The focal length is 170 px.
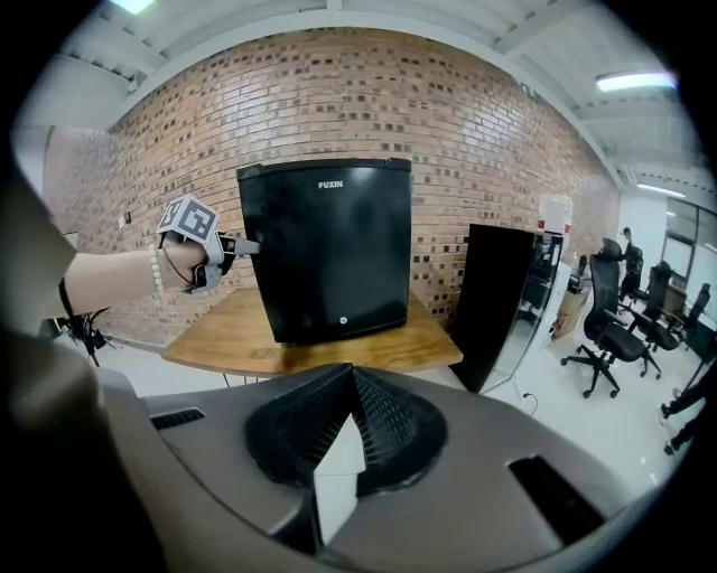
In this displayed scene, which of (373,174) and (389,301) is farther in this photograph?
(389,301)

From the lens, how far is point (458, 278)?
3.757ft

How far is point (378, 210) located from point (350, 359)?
1.281ft

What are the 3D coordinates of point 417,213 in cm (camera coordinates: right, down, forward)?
(38.2, -40.2, 95.3)

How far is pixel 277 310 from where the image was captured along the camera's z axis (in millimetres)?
435

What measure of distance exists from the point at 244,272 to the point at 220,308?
1.105 feet

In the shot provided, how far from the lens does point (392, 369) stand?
390 millimetres

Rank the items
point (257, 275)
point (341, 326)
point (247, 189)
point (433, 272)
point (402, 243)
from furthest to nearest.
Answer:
1. point (433, 272)
2. point (341, 326)
3. point (402, 243)
4. point (257, 275)
5. point (247, 189)

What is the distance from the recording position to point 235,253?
300 mm

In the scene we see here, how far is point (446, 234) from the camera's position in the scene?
101.7 centimetres

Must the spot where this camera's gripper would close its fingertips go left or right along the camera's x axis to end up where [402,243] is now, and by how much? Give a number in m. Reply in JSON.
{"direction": "right", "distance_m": 0.136}

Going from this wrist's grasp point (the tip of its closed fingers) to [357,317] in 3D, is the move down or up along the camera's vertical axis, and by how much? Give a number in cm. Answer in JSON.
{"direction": "down", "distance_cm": 5.9}

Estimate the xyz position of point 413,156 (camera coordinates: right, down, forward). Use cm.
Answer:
(34.7, -71.8, 82.7)

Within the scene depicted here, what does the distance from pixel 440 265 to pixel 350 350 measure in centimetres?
93.1

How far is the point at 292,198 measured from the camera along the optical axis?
1.163ft

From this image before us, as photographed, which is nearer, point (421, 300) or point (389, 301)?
point (389, 301)

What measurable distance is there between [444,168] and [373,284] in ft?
3.106

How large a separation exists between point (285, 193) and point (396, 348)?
1.612ft

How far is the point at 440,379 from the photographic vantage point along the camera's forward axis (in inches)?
41.59

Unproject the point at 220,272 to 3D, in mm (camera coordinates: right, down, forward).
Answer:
(-258, -13, 276)

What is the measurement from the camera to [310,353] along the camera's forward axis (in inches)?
17.83

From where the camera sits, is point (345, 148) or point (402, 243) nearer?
point (402, 243)

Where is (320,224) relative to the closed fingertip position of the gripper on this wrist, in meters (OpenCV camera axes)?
(-0.072, -0.184, 0.281)

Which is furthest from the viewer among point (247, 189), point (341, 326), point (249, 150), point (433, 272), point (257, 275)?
point (433, 272)

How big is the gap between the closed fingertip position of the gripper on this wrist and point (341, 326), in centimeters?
39.5

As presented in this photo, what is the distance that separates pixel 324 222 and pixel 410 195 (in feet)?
0.753

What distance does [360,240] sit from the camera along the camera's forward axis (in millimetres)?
417
